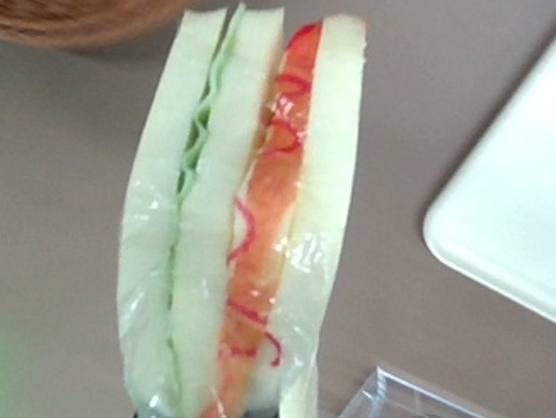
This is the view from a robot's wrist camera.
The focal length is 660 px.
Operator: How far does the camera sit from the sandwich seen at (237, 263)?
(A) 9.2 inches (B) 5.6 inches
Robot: B
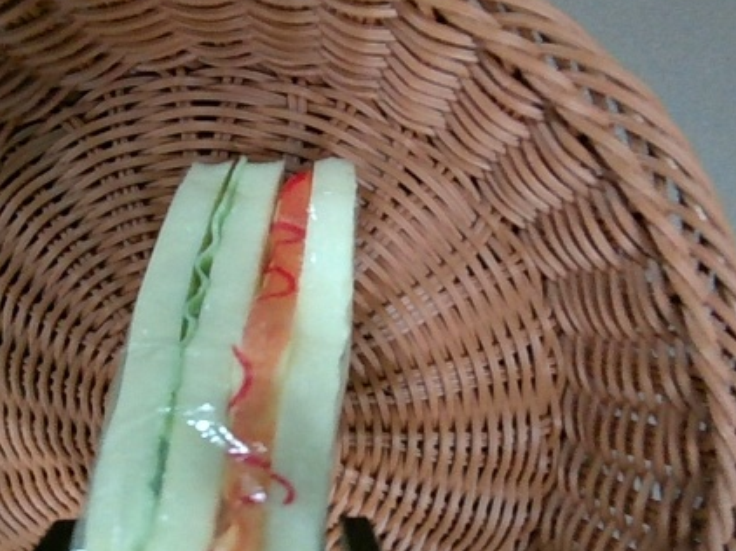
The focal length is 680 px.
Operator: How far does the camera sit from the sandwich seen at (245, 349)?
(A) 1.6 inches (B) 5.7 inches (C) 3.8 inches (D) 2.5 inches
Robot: B
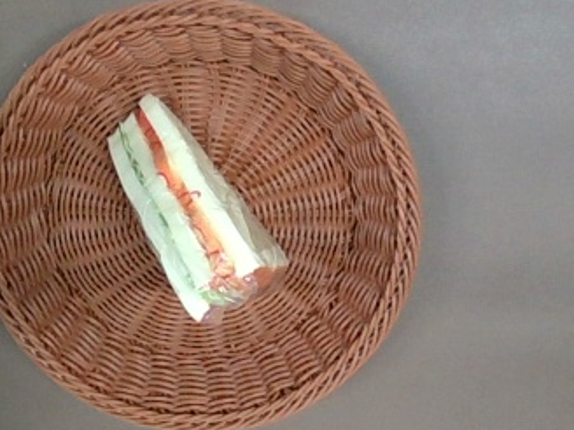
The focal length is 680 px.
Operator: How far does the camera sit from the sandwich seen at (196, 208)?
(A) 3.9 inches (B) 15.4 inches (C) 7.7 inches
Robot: B
